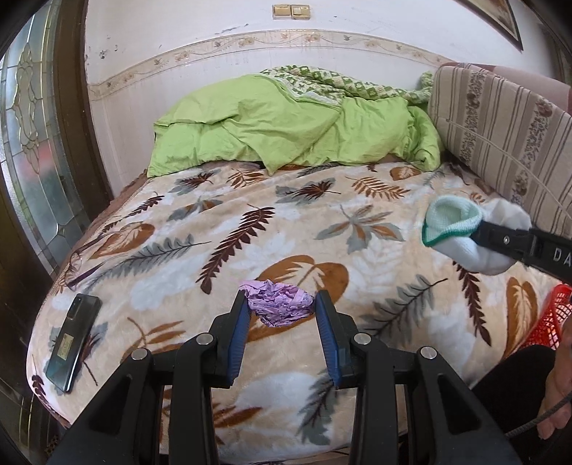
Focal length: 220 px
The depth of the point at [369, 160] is 68.8cm.
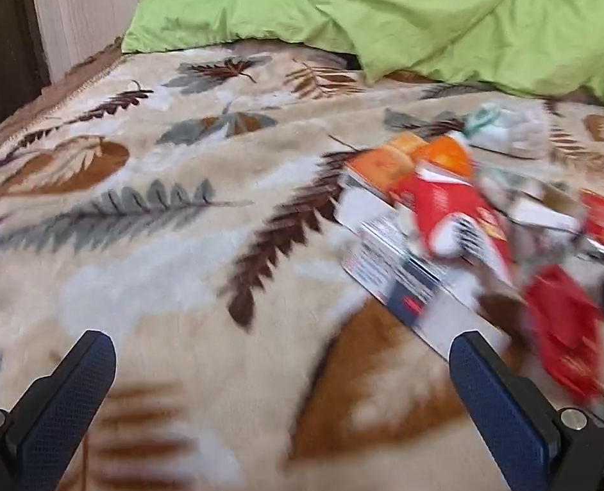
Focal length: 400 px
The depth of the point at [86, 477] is 14.6cm.
